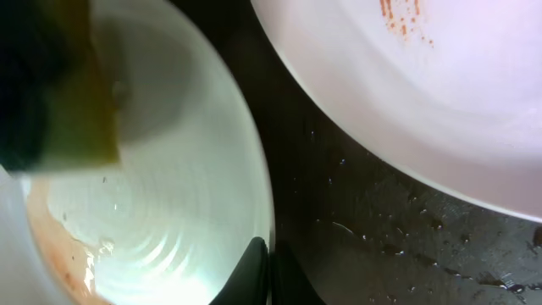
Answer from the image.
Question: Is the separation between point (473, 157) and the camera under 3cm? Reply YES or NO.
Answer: NO

